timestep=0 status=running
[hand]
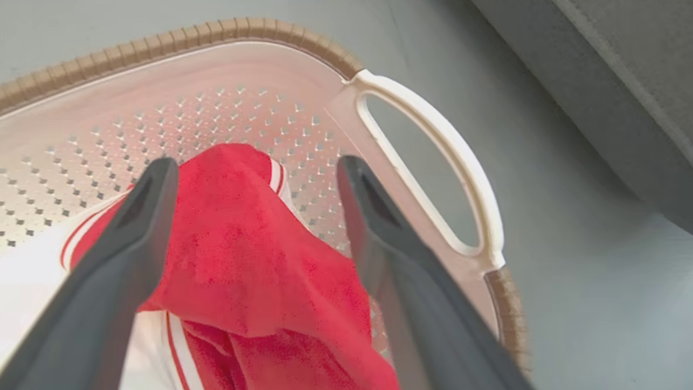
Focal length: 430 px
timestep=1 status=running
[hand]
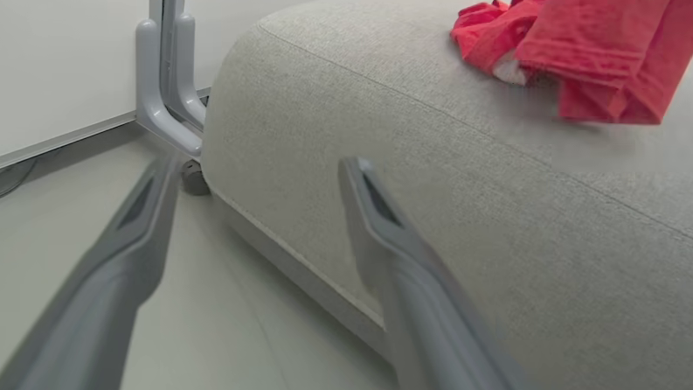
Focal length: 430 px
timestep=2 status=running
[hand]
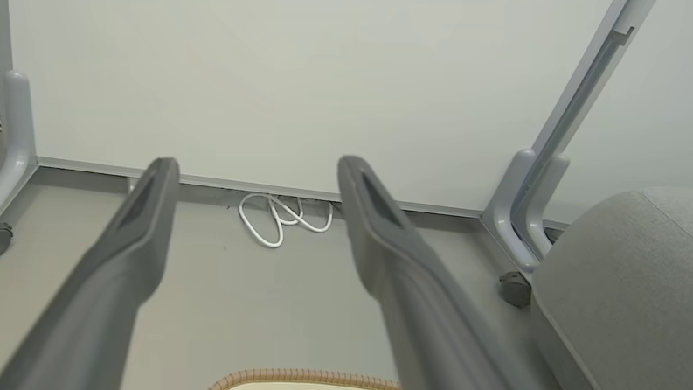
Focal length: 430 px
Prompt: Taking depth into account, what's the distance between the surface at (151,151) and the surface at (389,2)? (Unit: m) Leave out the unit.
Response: 0.484

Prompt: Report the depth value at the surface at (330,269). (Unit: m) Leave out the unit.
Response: 0.809

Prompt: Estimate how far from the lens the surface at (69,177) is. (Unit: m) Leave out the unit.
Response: 0.776

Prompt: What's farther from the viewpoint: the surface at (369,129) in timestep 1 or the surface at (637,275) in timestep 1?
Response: surface at (369,129) in timestep 1

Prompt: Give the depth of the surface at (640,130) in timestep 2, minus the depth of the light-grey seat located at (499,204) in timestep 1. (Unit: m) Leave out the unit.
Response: 0.579

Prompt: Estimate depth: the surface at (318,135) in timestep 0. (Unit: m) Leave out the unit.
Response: 0.260

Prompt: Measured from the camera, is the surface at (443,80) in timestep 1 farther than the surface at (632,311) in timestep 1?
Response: Yes

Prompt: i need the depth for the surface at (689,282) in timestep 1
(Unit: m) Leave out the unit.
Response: 0.304

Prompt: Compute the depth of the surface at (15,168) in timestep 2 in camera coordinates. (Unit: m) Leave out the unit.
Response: 0.641

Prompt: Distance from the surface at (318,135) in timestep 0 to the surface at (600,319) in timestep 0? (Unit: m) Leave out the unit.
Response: 0.325

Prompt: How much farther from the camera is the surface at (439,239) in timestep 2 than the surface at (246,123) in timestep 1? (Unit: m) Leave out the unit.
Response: 0.531

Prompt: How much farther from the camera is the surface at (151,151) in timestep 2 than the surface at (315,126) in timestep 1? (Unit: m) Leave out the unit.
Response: 0.324

